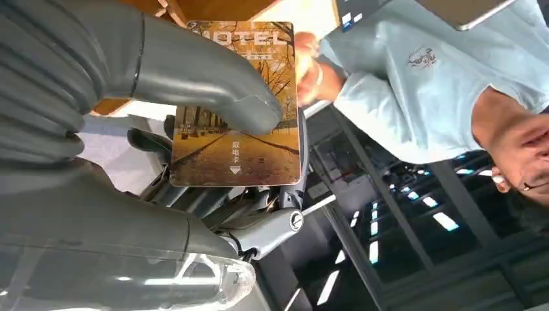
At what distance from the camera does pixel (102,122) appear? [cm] 168.0 centimetres
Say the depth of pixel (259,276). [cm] 362.7 centimetres
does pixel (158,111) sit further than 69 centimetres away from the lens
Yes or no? no
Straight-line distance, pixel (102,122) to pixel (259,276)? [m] 2.753 metres
